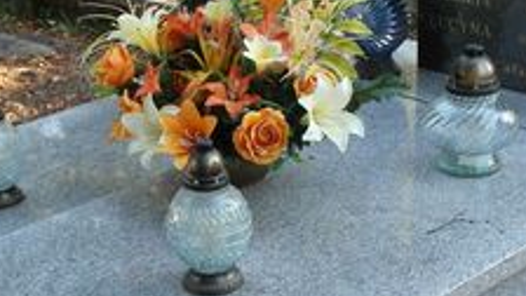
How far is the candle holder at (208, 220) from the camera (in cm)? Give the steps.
Endpoints: (191, 155), (238, 288)
Physical size ≈ 25.2 cm
Size in the image = √((238 - 191)² + (288 - 155)²) = 141 px
Focal length ≈ 1040 px
Distance from the camera = focal length × physical size / size in the image = 1040 × 25.2 / 141 = 185.9 cm
